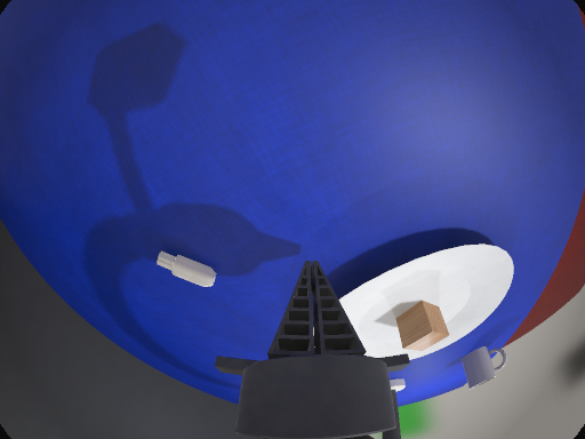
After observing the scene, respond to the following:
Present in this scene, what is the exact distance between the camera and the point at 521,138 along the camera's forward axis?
0.289 ft

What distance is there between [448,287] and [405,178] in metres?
0.131

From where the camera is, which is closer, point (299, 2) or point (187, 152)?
point (299, 2)

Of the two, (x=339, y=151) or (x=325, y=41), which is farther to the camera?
(x=339, y=151)

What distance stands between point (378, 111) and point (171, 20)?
4.80 inches

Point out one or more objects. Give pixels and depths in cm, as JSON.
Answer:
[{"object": "mug", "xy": [481, 366], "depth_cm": 26.9}, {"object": "cube", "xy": [422, 326], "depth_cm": 16.2}, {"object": "plate", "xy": [438, 284], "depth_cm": 16.5}, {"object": "plug", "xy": [187, 269], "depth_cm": 15.8}]

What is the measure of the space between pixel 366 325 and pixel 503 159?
197 millimetres

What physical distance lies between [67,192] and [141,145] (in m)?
0.128

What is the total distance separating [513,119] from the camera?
0.083 m

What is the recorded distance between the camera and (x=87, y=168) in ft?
0.403

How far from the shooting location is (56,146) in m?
0.110

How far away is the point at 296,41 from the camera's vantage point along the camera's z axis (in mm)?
81

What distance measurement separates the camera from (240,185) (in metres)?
0.128

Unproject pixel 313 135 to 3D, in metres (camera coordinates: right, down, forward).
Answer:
(0.011, -0.043, 0.108)

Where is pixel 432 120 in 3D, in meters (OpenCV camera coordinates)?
(0.076, -0.054, 0.096)

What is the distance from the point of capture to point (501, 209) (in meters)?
0.122

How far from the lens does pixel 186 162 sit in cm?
12.0

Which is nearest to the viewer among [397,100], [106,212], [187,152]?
[397,100]
